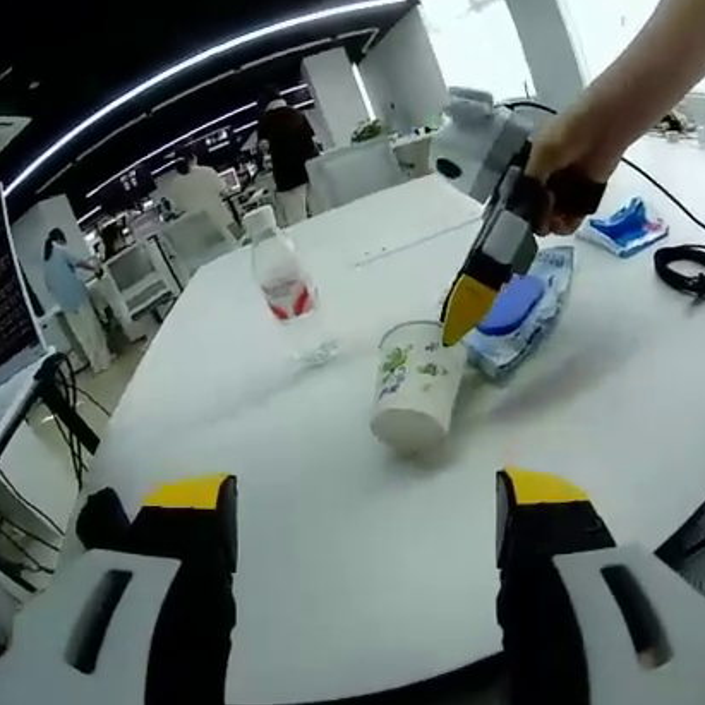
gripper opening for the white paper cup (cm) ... 5.7
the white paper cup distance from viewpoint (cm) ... 24.6
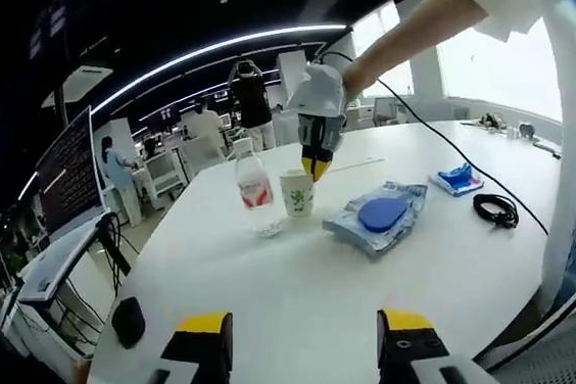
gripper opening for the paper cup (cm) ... 5.8
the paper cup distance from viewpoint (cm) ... 37.9
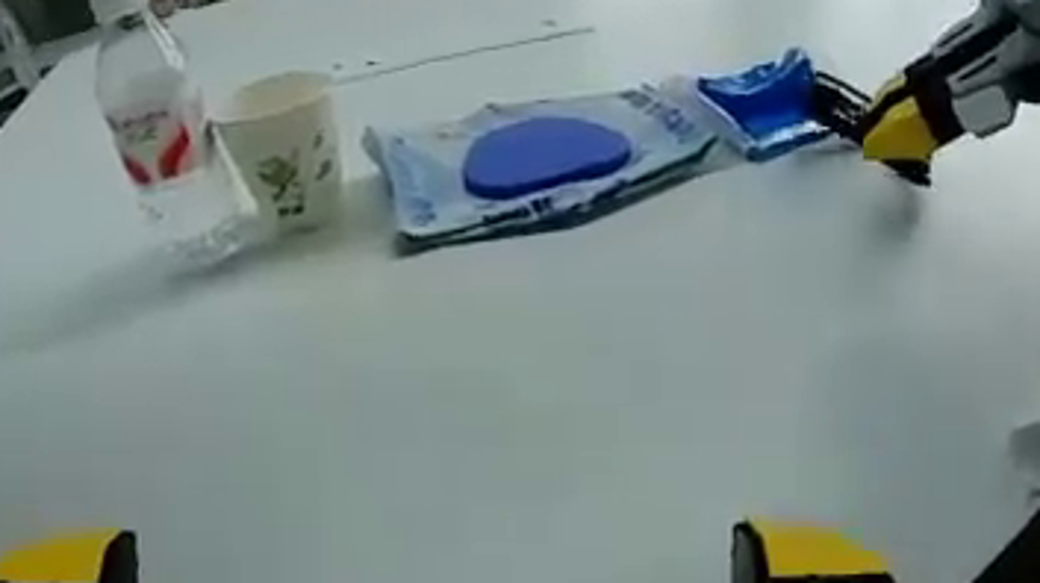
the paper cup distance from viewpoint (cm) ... 32.4
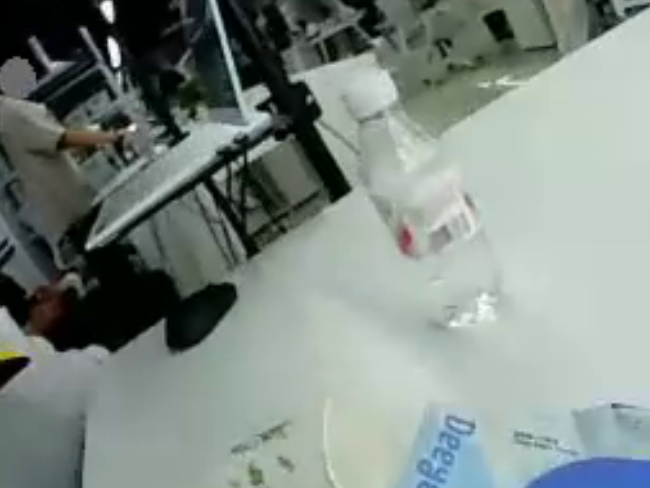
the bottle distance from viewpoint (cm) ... 31.3
